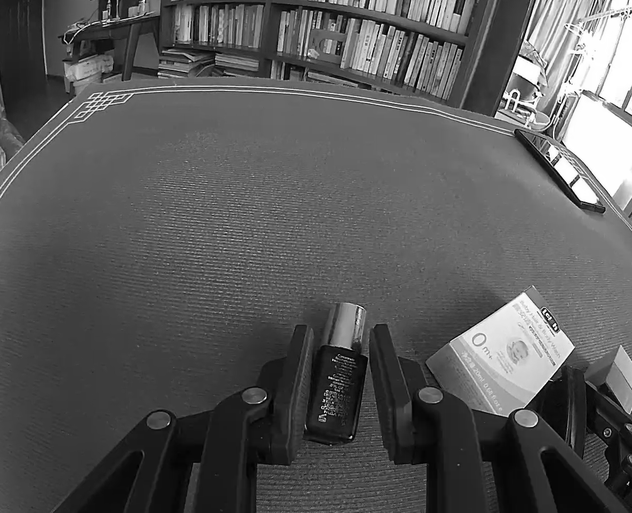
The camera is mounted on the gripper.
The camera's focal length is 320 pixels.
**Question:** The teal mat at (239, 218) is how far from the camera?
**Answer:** about 18.2 centimetres

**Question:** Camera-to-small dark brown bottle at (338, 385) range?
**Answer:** about 11.1 centimetres

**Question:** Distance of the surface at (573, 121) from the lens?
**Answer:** about 285.8 centimetres

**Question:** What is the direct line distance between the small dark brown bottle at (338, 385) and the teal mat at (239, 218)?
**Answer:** about 11.3 centimetres

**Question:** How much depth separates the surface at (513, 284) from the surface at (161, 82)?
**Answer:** about 14.6 centimetres

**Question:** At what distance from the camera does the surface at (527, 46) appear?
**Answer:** about 294.2 centimetres

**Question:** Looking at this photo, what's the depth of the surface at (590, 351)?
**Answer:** about 14.4 centimetres

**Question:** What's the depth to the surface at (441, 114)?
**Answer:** about 35.8 centimetres

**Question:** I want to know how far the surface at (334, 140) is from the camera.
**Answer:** about 25.9 centimetres

